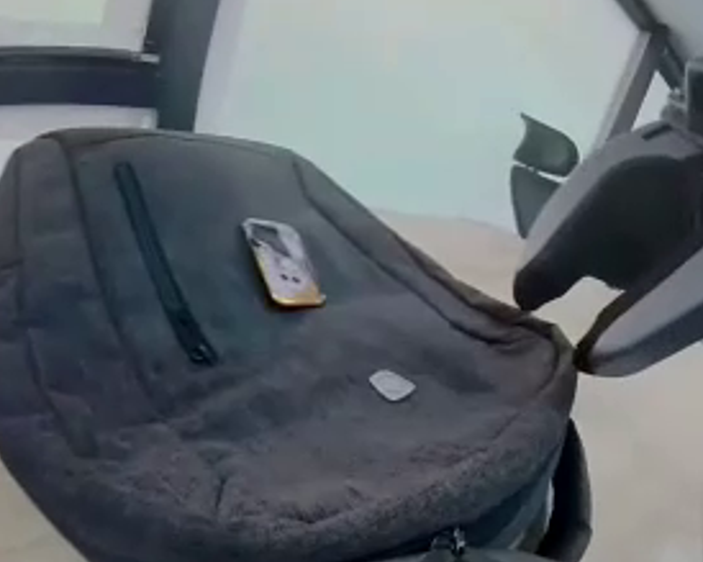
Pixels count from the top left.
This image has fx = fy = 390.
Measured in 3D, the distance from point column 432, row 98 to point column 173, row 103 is 25.7 in.
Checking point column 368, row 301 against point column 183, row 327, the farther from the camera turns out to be point column 368, row 301.
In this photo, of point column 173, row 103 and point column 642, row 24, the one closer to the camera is point column 173, row 103.
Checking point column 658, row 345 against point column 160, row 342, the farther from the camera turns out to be point column 160, row 342.
